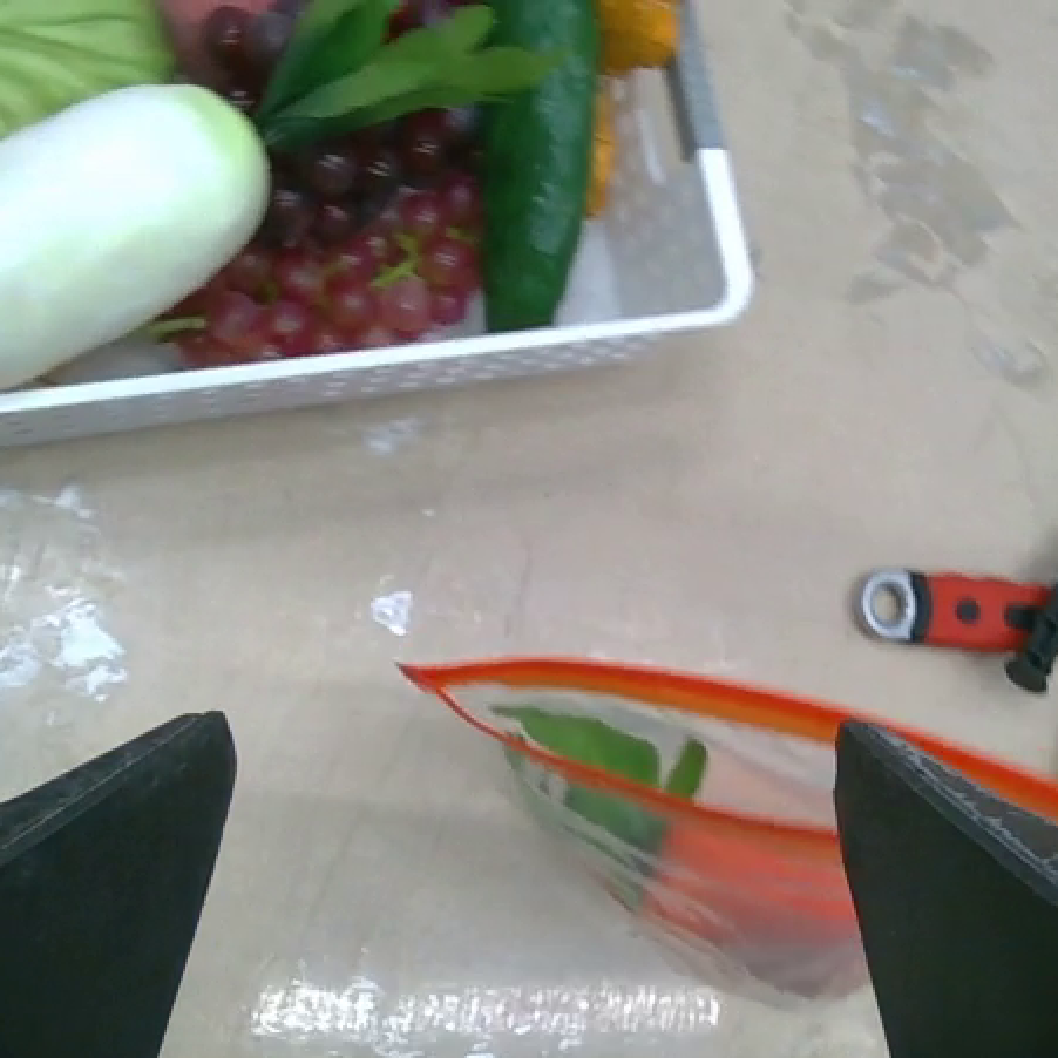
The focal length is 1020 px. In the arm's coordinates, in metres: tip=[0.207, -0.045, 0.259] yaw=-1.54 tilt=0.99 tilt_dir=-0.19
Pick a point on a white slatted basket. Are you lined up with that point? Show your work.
White slatted basket: at (660, 282)
Where the gripper would land if lowered vertically: (343, 702)
Error right in the image ≈ 0.112 m
Error up in the image ≈ 0.164 m
Image right, in the arm's axes = (cos(yaw), sin(yaw)) = (cos(-1.54), sin(-1.54)) = (0.031, -1.000)
Image up, in the arm's axes = (-sin(yaw), cos(yaw)) = (1.000, 0.031)
Move = error right × image right + error up × image up = 0.112 × (0.031, -1.000) + 0.164 × (1.000, 0.031) = (0.167, -0.107) m
Goal = tip + move = (0.207, -0.045) + (0.167, -0.107) = (0.374, -0.152) m
Distance to move = √(0.167² + (-0.107)²) = 0.198 m
Lined up (within 0.02 m)? 0.198 ≥ 0.02, so no
